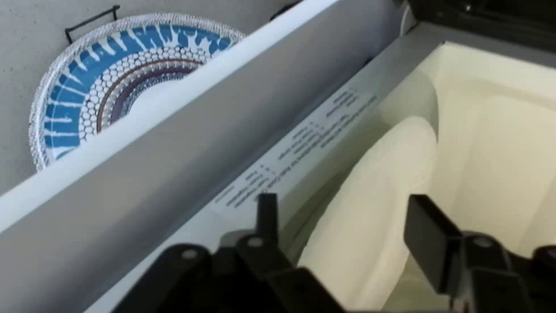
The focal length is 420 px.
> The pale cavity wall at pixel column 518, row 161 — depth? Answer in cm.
33 centimeters
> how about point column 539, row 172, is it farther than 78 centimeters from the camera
no
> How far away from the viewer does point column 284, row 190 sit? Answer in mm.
214 millimeters
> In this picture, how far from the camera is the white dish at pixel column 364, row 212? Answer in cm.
28 centimeters
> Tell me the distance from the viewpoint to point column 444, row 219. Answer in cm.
14 centimeters
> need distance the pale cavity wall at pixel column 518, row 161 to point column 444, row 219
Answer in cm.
23 centimeters
